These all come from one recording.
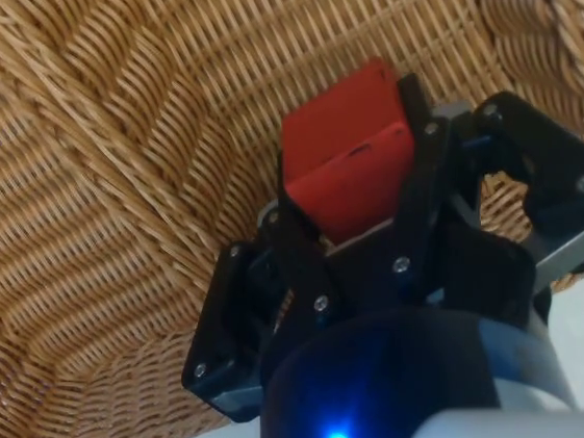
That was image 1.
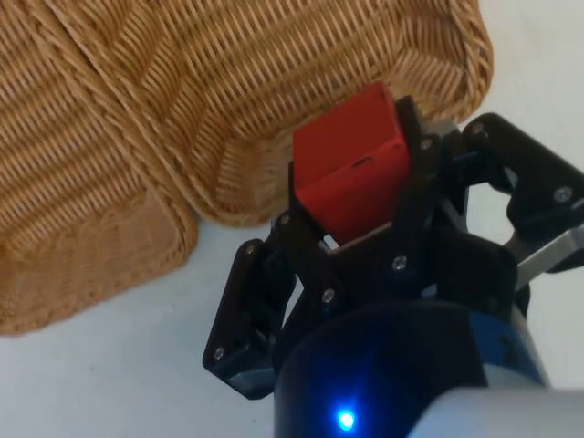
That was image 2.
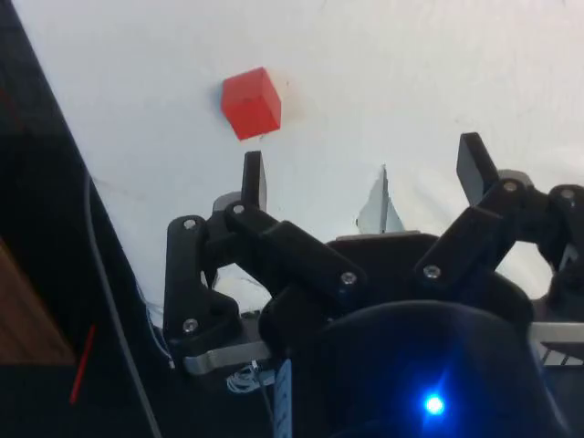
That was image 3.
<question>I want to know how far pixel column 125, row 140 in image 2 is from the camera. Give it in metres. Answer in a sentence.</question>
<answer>Pixel column 125, row 140 in image 2 is at a depth of 0.332 m.</answer>
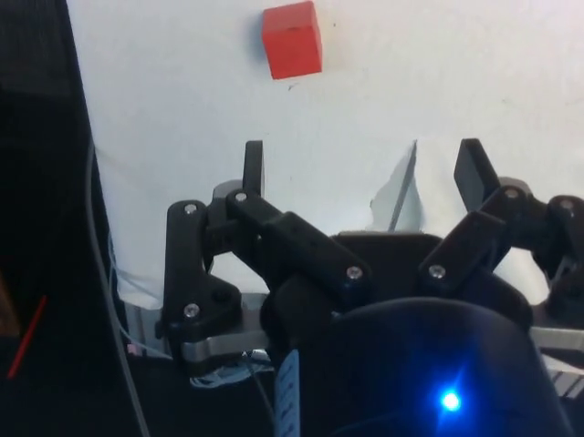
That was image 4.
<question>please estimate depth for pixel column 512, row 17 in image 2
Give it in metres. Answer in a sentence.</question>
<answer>From the lens, pixel column 512, row 17 in image 2 is about 0.344 m away.</answer>
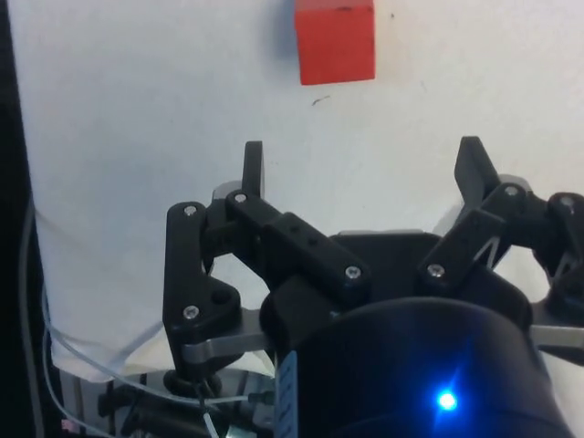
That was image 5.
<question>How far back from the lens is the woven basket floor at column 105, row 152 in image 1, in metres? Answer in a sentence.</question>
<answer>The distance from the camera to the woven basket floor at column 105, row 152 in image 1 is 0.270 m.</answer>
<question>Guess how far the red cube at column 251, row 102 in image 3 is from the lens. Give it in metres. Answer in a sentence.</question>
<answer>Relative to the camera, the red cube at column 251, row 102 in image 3 sits at a depth of 0.569 m.</answer>
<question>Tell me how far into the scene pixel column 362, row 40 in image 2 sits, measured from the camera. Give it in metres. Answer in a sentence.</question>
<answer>The estimated depth of pixel column 362, row 40 in image 2 from the camera is 0.349 m.</answer>
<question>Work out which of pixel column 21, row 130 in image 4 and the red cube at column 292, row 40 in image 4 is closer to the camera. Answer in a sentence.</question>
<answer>From the camera's viewpoint, the closer of pixel column 21, row 130 in image 4 and the red cube at column 292, row 40 in image 4 is the red cube at column 292, row 40 in image 4.</answer>
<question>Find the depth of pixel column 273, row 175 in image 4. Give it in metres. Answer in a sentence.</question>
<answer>Along the camera's viewing axis, pixel column 273, row 175 in image 4 is 0.687 m out.</answer>
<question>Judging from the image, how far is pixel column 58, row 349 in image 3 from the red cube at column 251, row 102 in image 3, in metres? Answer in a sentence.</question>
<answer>Going straight from pixel column 58, row 349 in image 3 to the red cube at column 251, row 102 in image 3 covers 0.779 m.</answer>
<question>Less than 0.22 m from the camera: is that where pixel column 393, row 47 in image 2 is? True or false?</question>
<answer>False.</answer>
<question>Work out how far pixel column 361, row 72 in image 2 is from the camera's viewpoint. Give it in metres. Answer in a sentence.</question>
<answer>Measured from the camera, pixel column 361, row 72 in image 2 is 0.360 m away.</answer>
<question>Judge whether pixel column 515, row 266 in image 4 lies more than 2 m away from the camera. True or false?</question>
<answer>False.</answer>
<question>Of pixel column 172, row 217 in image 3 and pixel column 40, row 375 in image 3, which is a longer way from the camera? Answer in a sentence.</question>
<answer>Measured from the camera, the farther of pixel column 172, row 217 in image 3 and pixel column 40, row 375 in image 3 is pixel column 40, row 375 in image 3.</answer>
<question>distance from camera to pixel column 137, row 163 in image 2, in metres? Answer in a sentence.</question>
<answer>From where the picture was taken, pixel column 137, row 163 in image 2 is about 0.340 m away.</answer>
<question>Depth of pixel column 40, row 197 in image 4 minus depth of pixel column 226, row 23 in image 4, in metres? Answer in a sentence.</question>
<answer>Relative to the camera, pixel column 40, row 197 in image 4 is deeper than pixel column 226, row 23 in image 4 by 0.700 m.</answer>
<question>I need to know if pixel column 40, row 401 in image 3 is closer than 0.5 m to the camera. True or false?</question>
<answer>False.</answer>
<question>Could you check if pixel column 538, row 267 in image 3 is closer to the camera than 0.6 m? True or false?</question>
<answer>False.</answer>
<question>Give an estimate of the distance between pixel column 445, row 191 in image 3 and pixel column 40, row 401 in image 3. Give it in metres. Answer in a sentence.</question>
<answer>The distance of pixel column 445, row 191 in image 3 from pixel column 40, row 401 in image 3 is about 0.881 m.</answer>
